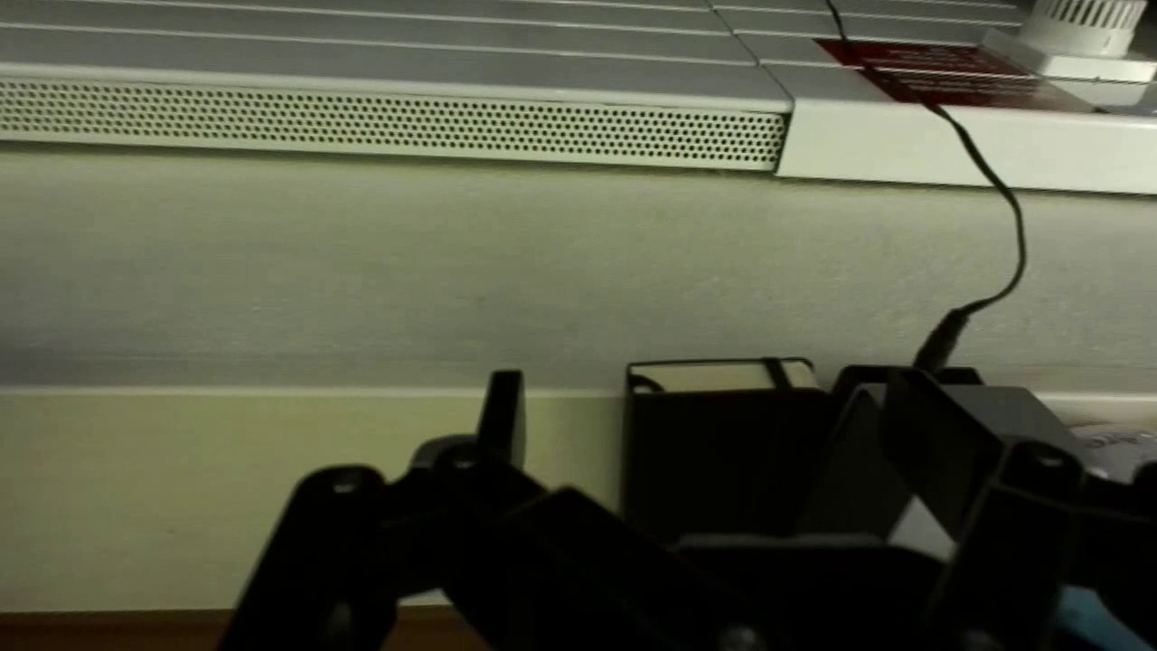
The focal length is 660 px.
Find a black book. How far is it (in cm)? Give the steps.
Location: (718, 453)
Edges: (622, 452), (821, 446)
Size in pixels = √((821 - 622)² + (452 - 446)²) = 199 px
True size ≈ 7.5 cm
Depth = focal length · true size / size in pixels = 660 · 7.5 / 199 = 24.9 cm
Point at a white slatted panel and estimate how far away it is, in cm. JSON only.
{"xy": [361, 54], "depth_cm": 38.1}
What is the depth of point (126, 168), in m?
0.356
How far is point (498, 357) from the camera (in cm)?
25.3
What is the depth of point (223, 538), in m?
0.280
